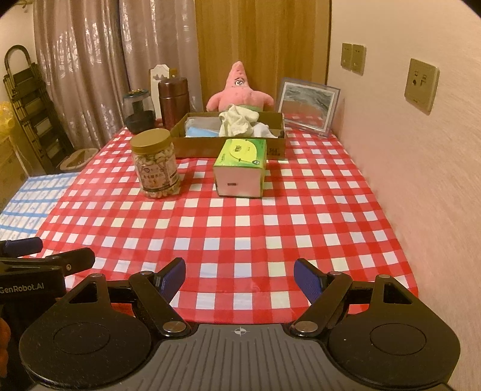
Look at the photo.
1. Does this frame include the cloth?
yes
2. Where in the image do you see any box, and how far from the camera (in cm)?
x=228, y=147, 47.8 cm
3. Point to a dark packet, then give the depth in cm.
no dark packet in view
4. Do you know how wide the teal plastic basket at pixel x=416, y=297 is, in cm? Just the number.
can't see any teal plastic basket
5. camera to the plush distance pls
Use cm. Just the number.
69.0
